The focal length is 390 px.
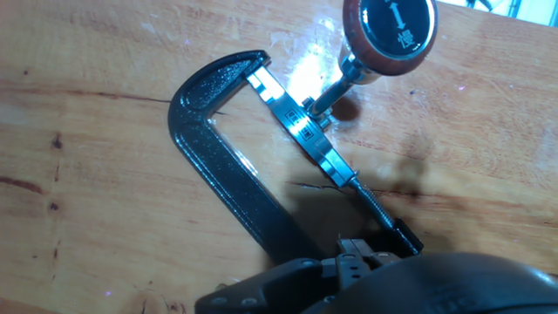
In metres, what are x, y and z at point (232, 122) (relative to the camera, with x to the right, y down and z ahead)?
(-0.058, -0.040, 0.438)

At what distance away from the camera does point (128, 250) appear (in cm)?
45.7

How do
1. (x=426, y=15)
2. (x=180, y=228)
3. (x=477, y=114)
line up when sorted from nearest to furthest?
(x=426, y=15) < (x=477, y=114) < (x=180, y=228)

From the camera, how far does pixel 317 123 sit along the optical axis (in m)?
0.366

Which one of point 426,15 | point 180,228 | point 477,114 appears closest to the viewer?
point 426,15

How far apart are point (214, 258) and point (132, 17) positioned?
0.285m

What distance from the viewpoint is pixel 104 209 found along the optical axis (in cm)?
45.6

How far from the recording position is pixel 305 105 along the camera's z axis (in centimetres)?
37.1

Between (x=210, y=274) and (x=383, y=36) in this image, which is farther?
(x=210, y=274)

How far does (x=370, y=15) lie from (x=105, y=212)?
39.5cm

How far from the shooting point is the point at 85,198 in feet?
1.495

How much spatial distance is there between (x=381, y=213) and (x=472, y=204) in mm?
100

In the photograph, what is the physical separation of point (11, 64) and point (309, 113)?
14.10 inches

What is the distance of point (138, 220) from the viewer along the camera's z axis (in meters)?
0.454

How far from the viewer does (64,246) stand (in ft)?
1.514

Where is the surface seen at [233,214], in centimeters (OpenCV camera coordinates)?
(-5.7, 6.1, 43.3)

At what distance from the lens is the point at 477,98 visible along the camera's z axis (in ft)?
1.377

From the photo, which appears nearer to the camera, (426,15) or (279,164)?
(426,15)

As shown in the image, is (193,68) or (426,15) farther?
(193,68)

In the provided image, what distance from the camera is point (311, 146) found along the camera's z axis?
35.5 centimetres

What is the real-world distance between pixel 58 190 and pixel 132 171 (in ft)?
0.298

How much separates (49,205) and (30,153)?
6.4cm

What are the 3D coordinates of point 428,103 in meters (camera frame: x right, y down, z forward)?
(0.154, -0.059, 0.423)
